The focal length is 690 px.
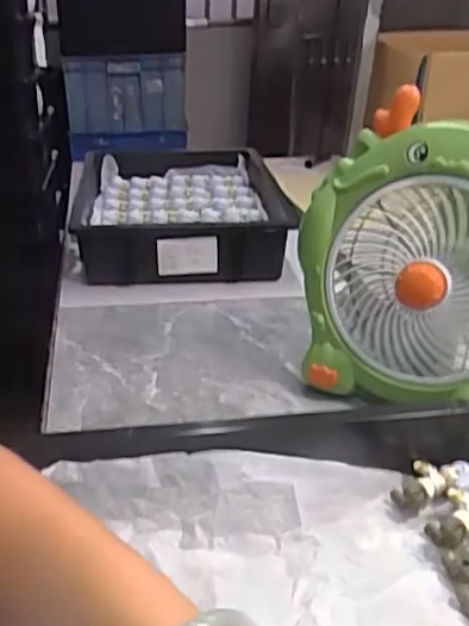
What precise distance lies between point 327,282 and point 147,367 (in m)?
0.218

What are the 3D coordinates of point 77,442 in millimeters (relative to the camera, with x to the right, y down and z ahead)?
(-111, 92, 475)

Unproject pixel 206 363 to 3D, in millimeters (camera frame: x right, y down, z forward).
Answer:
(-32, 58, 763)

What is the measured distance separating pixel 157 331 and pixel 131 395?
5.79 inches

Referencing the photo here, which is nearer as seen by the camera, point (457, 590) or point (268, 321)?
point (457, 590)

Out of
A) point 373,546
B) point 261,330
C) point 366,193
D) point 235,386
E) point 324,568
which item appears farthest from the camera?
point 261,330

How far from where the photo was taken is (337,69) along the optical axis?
2463mm

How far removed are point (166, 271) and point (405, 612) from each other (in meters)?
0.628

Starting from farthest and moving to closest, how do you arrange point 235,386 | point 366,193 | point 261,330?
point 261,330 > point 235,386 > point 366,193

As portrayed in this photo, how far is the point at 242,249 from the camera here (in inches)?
36.95

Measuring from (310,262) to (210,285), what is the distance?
293 millimetres

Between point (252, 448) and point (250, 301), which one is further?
point (250, 301)

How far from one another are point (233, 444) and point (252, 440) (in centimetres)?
1.5

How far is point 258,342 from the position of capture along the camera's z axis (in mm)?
813

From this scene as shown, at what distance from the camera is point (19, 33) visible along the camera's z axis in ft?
3.386

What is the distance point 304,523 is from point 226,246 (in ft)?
1.733

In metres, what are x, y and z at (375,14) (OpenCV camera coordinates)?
(0.256, -0.545, 1.385)

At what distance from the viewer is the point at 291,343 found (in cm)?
84.4

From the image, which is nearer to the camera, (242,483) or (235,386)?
(242,483)

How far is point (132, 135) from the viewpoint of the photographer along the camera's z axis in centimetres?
238.5

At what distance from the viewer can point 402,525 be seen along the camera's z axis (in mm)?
491

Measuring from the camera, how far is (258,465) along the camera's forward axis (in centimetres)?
48.6

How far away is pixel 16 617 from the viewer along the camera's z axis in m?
0.266
